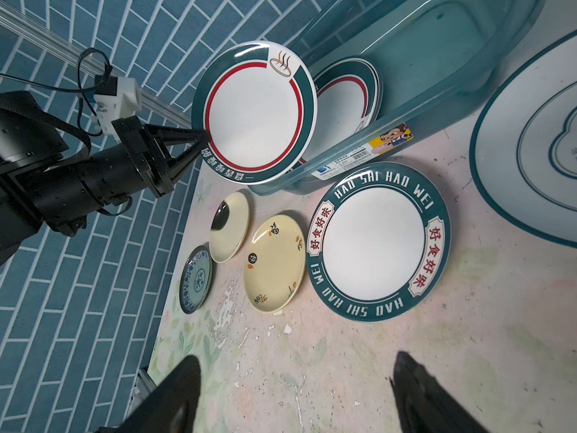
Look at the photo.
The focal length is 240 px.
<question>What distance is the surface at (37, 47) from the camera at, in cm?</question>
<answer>about 60.4 cm</answer>
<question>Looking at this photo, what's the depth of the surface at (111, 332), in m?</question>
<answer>about 0.669 m</answer>
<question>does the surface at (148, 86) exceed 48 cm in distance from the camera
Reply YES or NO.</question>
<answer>YES</answer>
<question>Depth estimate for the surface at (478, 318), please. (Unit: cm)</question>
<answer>about 21.4 cm</answer>
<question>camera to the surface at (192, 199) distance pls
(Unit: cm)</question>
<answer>about 84.2 cm</answer>
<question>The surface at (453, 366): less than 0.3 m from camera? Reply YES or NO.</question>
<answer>YES</answer>
